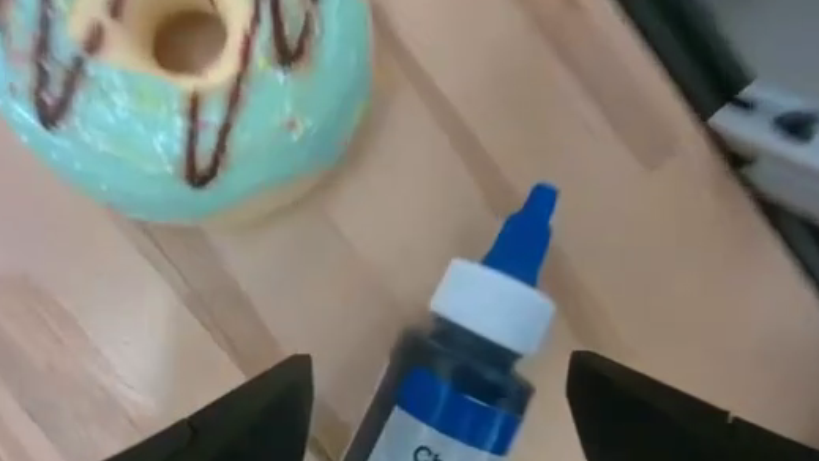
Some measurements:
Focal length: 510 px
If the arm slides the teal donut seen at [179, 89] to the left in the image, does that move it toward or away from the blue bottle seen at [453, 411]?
away from

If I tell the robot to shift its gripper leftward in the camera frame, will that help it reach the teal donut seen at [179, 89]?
yes

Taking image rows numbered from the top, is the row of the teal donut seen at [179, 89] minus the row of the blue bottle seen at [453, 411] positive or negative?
negative

